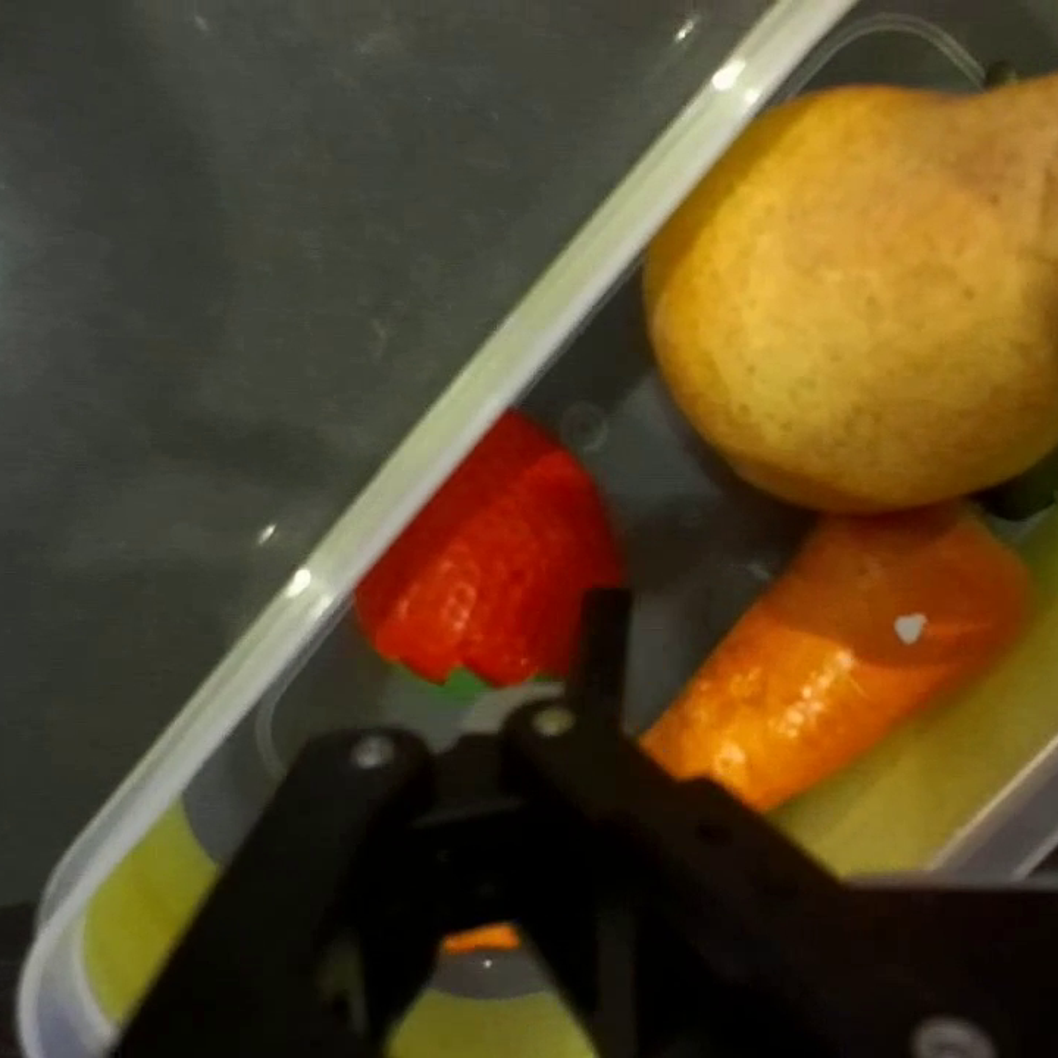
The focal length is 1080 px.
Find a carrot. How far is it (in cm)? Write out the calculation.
Position in the image: (838, 660)
Opposite edges: (767, 591), (907, 719)
Span in pixels = sqrt((907 - 767)**2 + (719 - 591)**2) = 190 px
Real span ~ 3.3 cm
Distance = focal length * real span / span in pixels = 1080 * 3.3 / 190 = 18.8 cm
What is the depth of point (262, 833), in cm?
9.8
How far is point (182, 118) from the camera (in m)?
0.178
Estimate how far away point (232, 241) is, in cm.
18.5
